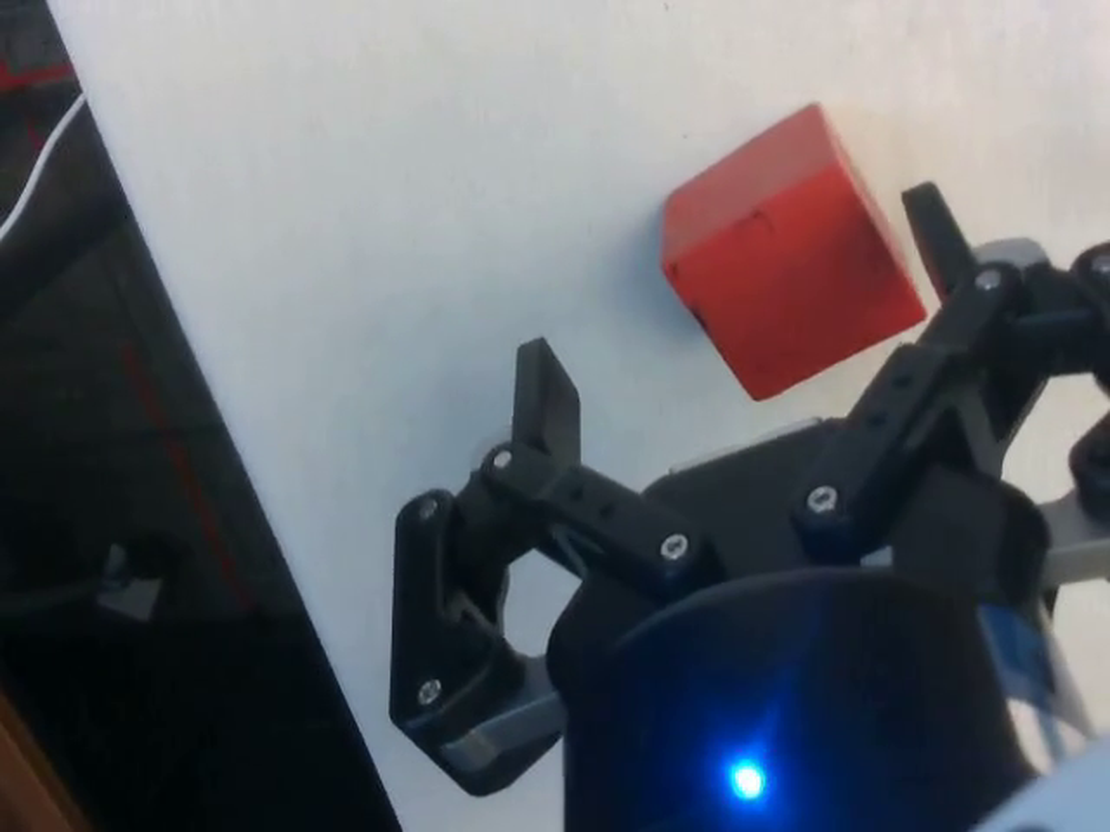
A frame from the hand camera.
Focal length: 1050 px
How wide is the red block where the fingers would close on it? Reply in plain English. The width across the red block works out to 0.05 m.
